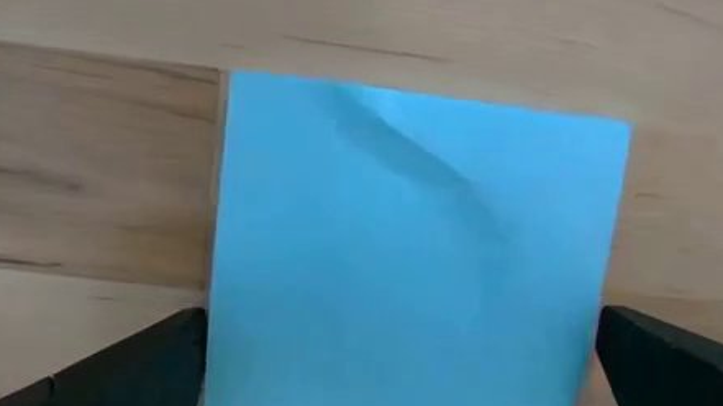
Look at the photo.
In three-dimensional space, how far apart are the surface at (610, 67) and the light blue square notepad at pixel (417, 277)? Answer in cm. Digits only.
5.5

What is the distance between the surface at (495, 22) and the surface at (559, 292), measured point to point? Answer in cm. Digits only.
5.3

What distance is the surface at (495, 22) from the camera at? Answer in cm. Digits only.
10.1

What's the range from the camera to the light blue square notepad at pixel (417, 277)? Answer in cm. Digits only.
10.2

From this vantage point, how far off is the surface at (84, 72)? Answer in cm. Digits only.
9.8

